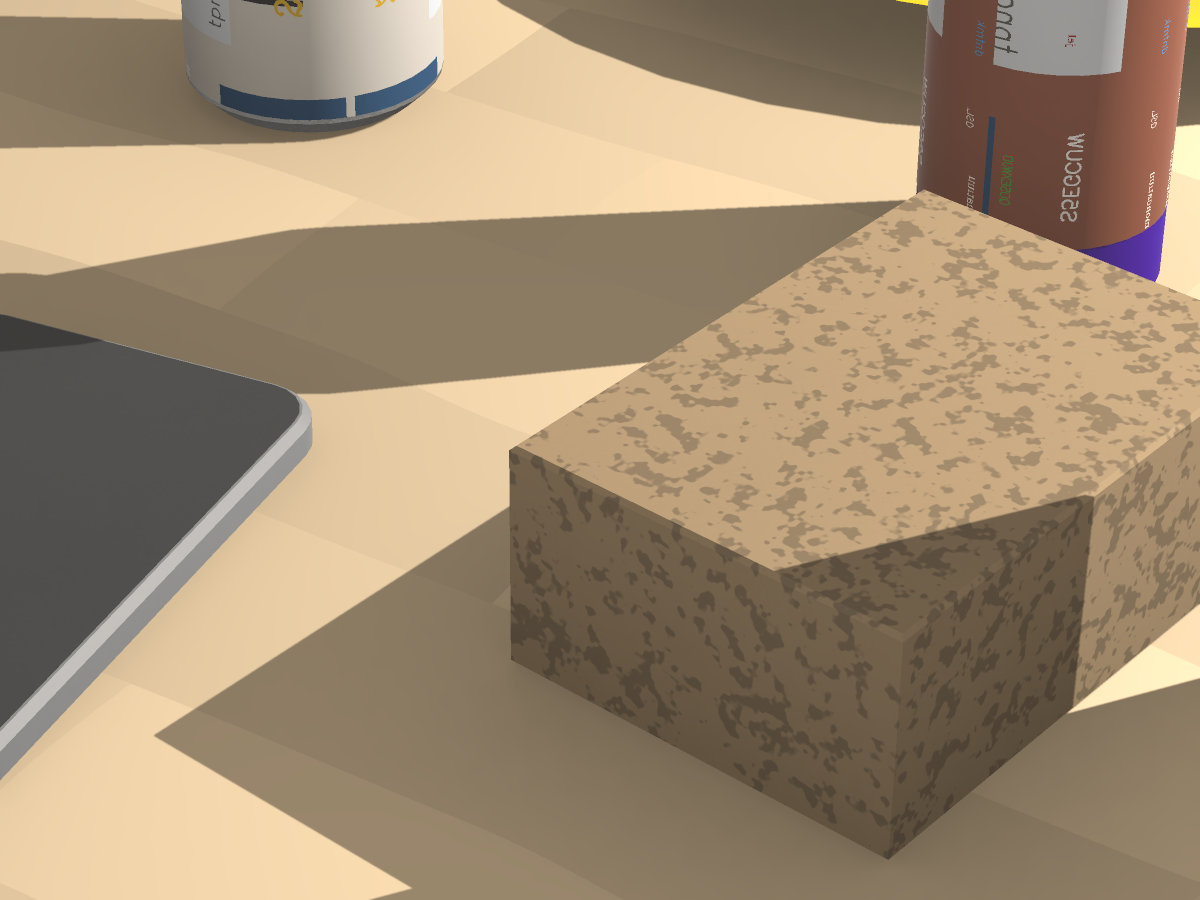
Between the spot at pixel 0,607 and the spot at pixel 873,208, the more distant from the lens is the spot at pixel 873,208.
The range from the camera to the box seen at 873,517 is 524 millimetres.
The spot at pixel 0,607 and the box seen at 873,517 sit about 142 millimetres from each other.
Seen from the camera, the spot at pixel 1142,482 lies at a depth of 542 millimetres.
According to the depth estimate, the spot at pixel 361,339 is 644 millimetres from the camera.
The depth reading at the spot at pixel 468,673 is 560 millimetres.
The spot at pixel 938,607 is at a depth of 505 millimetres.
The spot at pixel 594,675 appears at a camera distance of 549 millimetres.
